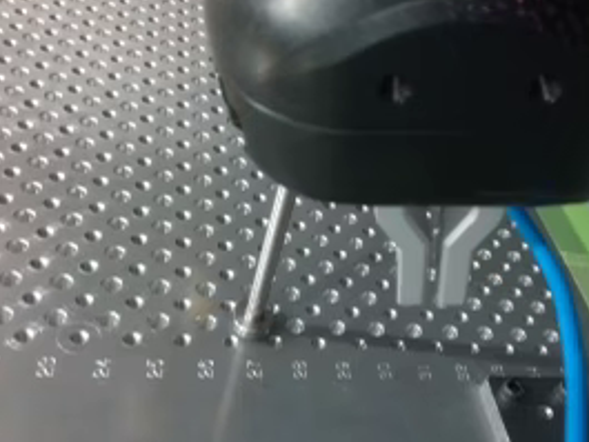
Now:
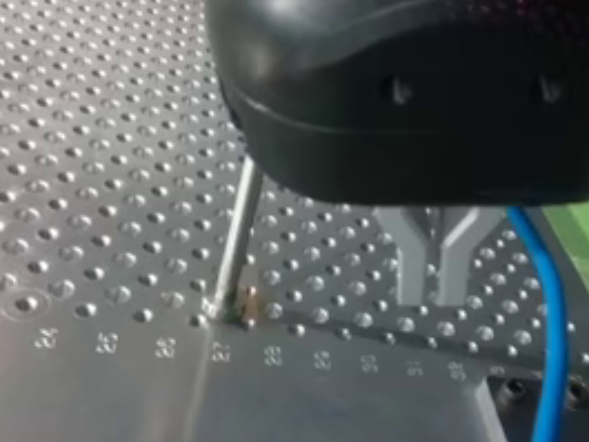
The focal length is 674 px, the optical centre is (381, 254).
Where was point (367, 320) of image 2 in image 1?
[380, 329]
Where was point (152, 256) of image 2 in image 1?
[184, 280]
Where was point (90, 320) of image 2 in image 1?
[136, 348]
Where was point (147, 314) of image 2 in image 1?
[187, 338]
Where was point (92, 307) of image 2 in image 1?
[137, 335]
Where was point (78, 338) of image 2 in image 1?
[127, 365]
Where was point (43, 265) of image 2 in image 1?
[89, 298]
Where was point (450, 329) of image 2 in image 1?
[453, 332]
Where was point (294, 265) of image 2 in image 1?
[311, 280]
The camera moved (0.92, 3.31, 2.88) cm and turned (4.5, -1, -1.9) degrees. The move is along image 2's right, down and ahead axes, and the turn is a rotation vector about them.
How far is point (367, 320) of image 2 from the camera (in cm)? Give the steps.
Same point in image 1: (380, 329)
Lens distortion: small
With the camera's turn undone = (380, 329) rotated by (-4.5, 1, 1.9) degrees = (388, 383)
Parallax in y = 383 − 320 = 63 px
Pixels from centre = 383 − 254 = 129 px
Depth = (focal length × move down − pixels from centre × move ahead) ÷ parallax = (674 × 3.31 − 129 × 2.88) ÷ 63 = (2230.94 − 371.52) ÷ 63 = 1859.42 ÷ 63 = 29.5 cm
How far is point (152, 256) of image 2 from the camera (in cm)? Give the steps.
Same point in image 1: (184, 280)
Lens distortion: small
With the camera's turn undone = (184, 280) rotated by (-4.5, 1, 1.9) degrees = (194, 327)
Parallax in y = 327 − 256 = 71 px
Pixels from centre = 327 − 254 = 73 px
Depth = (focal length × move down − pixels from centre × move ahead) ÷ parallax = (674 × 3.31 − 73 × 2.88) ÷ 71 = (2230.94 − 210.24) ÷ 71 = 2020.7 ÷ 71 = 28.5 cm
